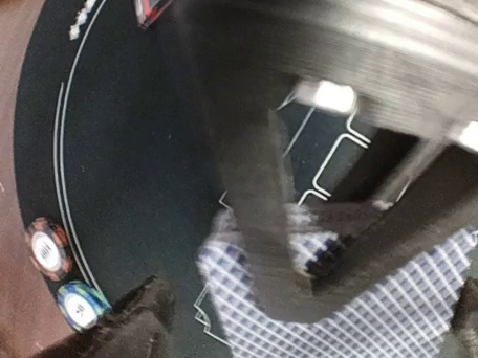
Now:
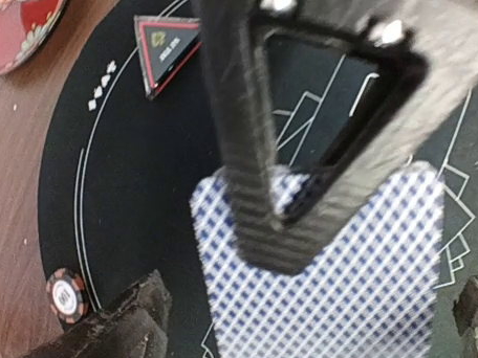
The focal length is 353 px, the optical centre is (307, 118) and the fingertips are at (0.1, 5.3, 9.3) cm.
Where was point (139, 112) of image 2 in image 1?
[130, 43]
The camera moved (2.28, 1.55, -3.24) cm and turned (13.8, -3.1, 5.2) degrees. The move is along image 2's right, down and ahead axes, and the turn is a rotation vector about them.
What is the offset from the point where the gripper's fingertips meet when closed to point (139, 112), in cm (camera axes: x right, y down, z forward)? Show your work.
Match in image 1: (130, 43)
Lens distortion: too large to triangulate
Depth by eye ≈ 23.2 cm
Right of the camera ≈ -11.9 cm
Down from the camera ≈ -0.5 cm
From the fingertips = (right, down, depth) - fingertips = (-11.9, -0.5, 23.2) - (0.1, 5.3, 9.3) = (-12.0, -5.8, 13.9) cm
Is that point where the fingertips would close? no
